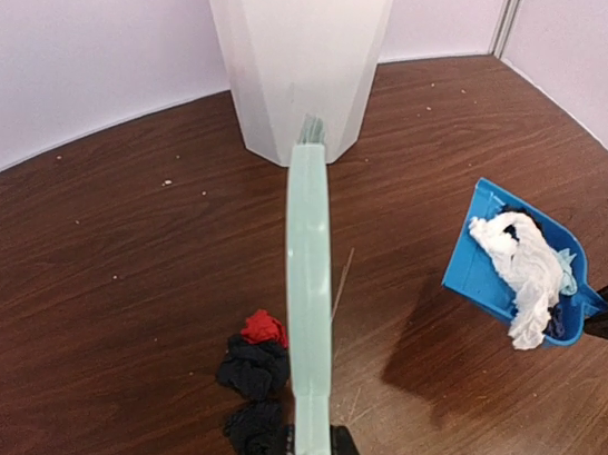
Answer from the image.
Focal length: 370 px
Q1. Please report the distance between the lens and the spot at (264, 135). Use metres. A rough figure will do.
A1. 0.44 metres

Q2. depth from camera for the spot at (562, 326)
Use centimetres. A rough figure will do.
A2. 22 centimetres

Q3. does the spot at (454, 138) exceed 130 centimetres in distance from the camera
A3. no

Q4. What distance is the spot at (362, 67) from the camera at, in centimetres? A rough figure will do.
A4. 37 centimetres

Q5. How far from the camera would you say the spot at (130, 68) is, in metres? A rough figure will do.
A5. 0.50 metres

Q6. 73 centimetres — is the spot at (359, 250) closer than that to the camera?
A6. yes

